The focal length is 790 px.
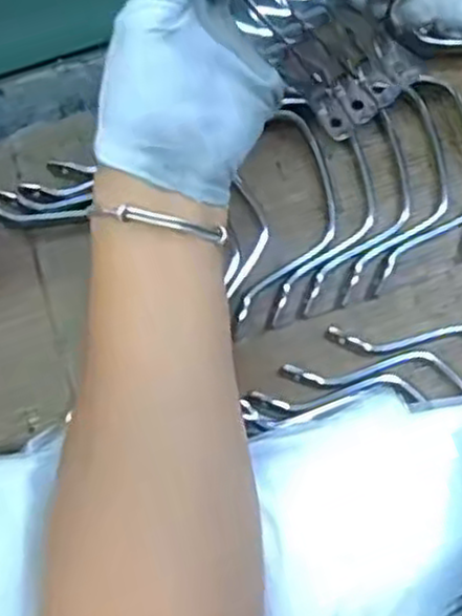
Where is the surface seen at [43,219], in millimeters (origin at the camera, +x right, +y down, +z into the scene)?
(-103, -50, 446)

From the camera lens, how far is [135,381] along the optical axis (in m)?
0.33

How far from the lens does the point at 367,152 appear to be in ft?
1.41

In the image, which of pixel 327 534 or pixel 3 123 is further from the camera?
pixel 3 123

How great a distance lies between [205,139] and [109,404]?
11.5cm

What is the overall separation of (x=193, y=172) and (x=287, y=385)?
0.451 feet

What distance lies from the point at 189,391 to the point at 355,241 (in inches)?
5.59

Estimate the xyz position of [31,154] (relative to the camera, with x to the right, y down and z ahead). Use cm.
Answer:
(-11.3, -8.8, 45.3)

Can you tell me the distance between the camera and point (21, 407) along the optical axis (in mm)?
444

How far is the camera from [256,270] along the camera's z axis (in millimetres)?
429

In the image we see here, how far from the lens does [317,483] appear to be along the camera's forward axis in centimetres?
38.6

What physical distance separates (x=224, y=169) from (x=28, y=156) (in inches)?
6.20

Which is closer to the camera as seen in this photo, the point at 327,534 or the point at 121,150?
the point at 121,150

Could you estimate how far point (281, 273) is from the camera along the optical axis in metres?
0.43

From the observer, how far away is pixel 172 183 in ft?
1.11

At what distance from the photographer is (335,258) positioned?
424 millimetres

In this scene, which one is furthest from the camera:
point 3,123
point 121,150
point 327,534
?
point 3,123

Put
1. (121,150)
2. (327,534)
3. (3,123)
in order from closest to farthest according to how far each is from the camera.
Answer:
1. (121,150)
2. (327,534)
3. (3,123)

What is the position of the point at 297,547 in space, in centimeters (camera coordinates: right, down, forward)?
(3.1, 10.4, 37.8)

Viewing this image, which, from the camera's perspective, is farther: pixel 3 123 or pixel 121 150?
pixel 3 123

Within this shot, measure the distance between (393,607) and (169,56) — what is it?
0.26 metres

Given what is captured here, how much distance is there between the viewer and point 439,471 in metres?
0.38

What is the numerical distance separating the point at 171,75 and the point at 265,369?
17.2cm
